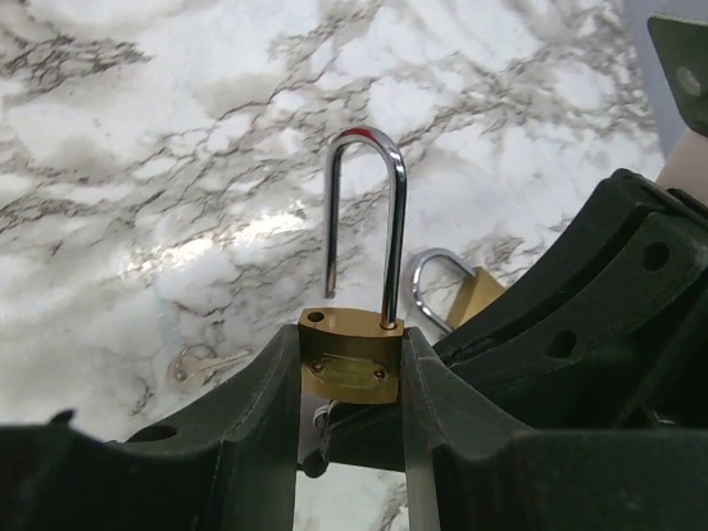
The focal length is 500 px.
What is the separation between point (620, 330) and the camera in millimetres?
125

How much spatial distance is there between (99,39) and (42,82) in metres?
0.038

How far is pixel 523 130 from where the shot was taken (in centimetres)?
44.3

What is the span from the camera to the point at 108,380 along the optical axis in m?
0.245

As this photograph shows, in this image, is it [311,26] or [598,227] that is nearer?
[598,227]

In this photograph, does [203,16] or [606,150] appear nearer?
[203,16]

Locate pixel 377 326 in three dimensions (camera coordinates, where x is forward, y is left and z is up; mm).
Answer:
(139, -7, -17)

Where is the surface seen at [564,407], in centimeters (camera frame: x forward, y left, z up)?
(14.6, -6.3, -4.2)

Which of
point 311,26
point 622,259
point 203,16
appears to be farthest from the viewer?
point 311,26

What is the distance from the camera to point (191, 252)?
274 millimetres

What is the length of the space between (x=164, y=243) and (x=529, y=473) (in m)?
0.262

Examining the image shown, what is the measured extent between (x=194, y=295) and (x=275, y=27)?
177mm

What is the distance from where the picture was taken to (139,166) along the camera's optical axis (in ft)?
0.873

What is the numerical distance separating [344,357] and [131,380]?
0.571 ft

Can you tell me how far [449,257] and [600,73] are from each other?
0.326 meters

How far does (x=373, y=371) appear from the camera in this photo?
106 mm

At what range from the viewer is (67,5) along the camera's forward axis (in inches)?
10.18

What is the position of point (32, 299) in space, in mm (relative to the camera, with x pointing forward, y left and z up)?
(233, 147, -16)

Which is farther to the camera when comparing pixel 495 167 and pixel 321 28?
pixel 495 167

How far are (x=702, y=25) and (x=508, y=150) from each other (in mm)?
317

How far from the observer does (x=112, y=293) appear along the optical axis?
9.89 inches

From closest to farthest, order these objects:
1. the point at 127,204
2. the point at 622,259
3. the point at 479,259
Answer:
the point at 622,259 → the point at 127,204 → the point at 479,259

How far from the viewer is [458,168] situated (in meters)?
0.392
